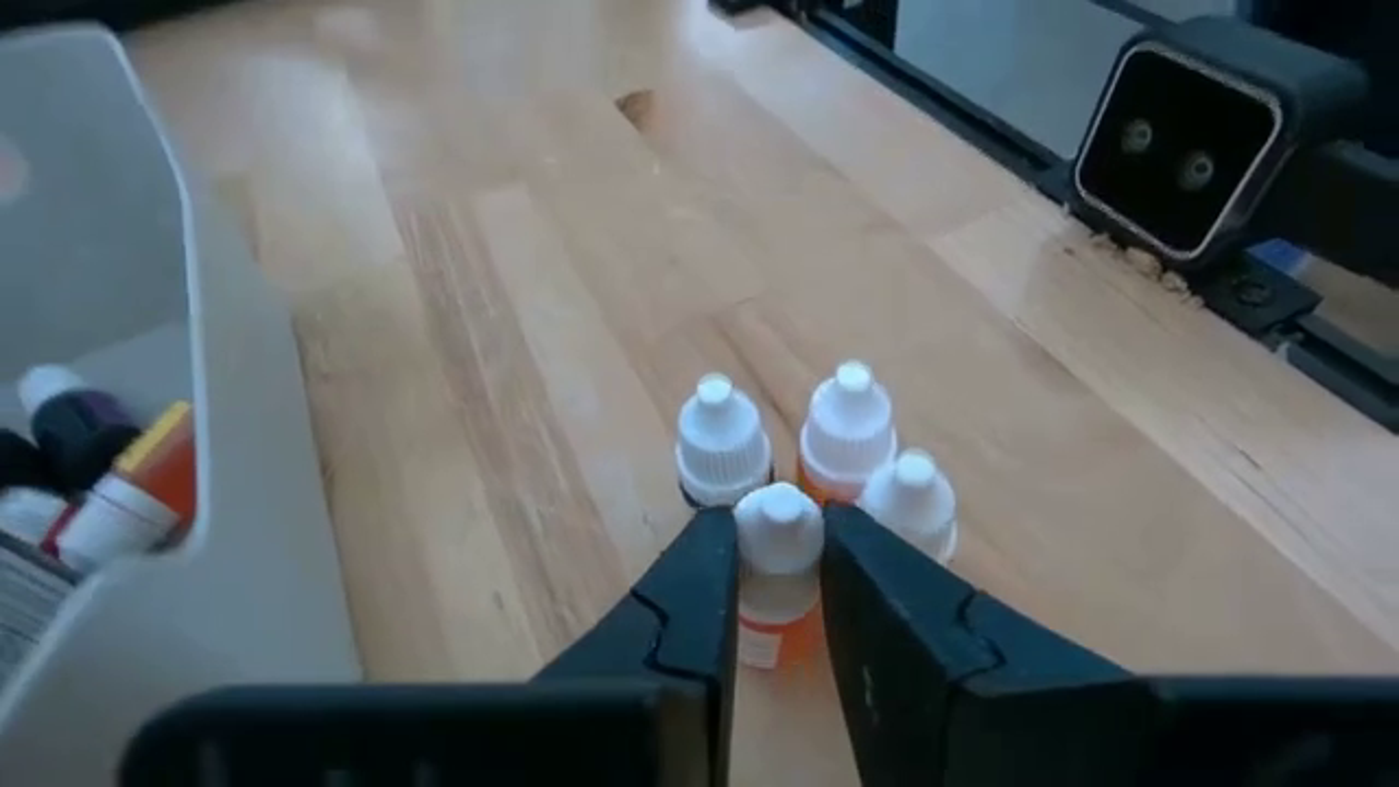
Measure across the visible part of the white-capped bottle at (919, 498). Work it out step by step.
Real span ≈ 1.4 cm
Opposite edges: (878, 471), (956, 523)
Span in pixels = √((956 − 878)² + (523 − 471)²) = 94 px
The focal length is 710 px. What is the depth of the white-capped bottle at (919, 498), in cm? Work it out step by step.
Depth = focal length × real span ÷ span in pixels = 710 × 1.4 ÷ 94 = 10.6 cm
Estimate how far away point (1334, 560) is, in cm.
13.8
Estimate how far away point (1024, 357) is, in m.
0.178
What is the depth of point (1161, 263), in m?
0.186
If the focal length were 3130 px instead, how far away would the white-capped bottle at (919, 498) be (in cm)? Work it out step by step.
Depth = focal length × real span ÷ span in pixels = 3130 × 1.4 ÷ 94 = 46.6 cm
